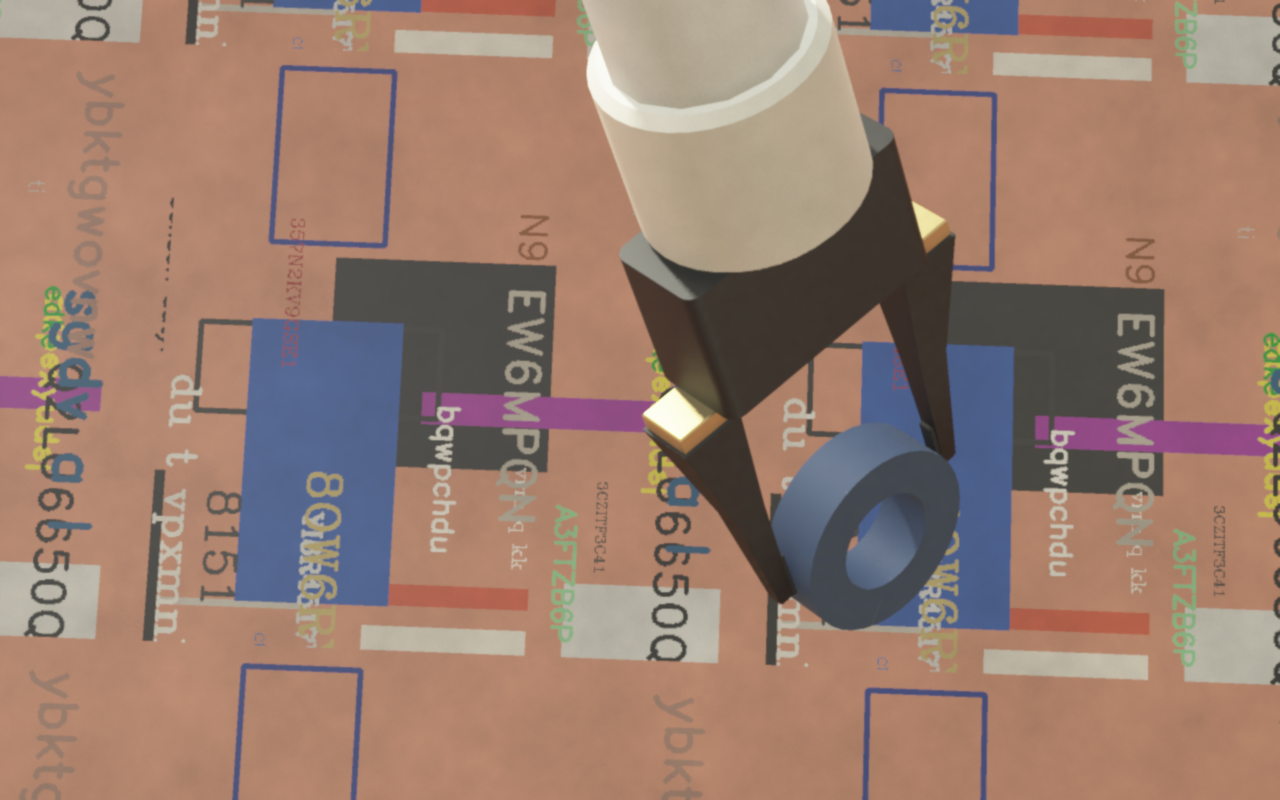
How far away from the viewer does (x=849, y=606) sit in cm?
87.6

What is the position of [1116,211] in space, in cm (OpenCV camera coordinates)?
(28.9, -11.4, 179.3)

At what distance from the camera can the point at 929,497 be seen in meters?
0.878

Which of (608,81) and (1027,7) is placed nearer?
(608,81)

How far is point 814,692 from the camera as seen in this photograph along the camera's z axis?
5.695ft

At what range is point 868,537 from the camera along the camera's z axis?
89.7 centimetres

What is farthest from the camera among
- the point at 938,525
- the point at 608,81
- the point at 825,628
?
the point at 825,628

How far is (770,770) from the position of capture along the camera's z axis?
172.7cm

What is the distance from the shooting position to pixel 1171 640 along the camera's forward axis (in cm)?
174.2

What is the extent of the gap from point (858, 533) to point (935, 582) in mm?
54

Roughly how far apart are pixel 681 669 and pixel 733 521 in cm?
91.5

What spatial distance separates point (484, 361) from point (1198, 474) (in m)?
0.431

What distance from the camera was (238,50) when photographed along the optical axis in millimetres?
1811

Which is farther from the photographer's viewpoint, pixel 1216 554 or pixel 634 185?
pixel 1216 554

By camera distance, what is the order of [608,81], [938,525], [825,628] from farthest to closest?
[825,628]
[938,525]
[608,81]

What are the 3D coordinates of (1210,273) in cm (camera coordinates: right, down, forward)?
(34.4, -7.6, 178.6)

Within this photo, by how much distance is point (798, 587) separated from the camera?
34.10 inches

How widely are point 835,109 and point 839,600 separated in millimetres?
183

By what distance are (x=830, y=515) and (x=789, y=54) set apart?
0.170 m

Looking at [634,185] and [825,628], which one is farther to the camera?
[825,628]

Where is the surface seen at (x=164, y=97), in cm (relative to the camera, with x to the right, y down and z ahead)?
(-29.0, -18.4, 180.5)

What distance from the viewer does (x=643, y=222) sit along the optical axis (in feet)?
2.529

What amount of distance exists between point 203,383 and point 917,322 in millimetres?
989
